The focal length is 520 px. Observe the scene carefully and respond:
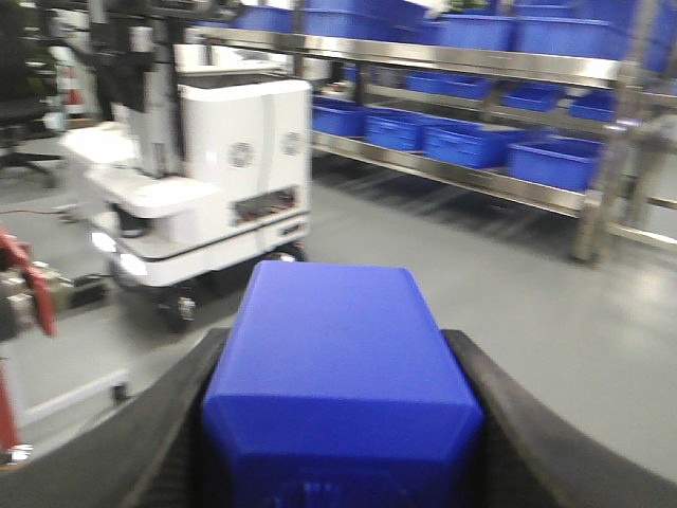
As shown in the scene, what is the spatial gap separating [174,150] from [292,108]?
1.463 ft

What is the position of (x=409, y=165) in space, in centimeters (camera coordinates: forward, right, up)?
(285.2, 39.2, 39.4)

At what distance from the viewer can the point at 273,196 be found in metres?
1.99

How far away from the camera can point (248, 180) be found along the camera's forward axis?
1.88 meters

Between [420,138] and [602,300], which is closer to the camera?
[602,300]

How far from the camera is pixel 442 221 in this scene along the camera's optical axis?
291.2cm

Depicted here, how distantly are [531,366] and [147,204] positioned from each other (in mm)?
1355

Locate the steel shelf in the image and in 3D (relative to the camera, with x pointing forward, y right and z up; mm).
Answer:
(476, 176), at (2589, 684, 305)

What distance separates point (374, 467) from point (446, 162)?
2.72m

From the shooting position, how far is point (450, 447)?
0.09m

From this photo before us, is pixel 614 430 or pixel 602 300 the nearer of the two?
pixel 614 430

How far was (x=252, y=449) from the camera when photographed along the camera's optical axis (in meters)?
0.08

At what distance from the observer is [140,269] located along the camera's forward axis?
1.75m

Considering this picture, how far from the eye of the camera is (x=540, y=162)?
7.734ft

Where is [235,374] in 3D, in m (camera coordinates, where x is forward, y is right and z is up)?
(0.092, -0.018, -0.024)

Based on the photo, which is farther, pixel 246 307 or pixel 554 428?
pixel 246 307

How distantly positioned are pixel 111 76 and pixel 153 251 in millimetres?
560

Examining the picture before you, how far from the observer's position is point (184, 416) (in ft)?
0.27
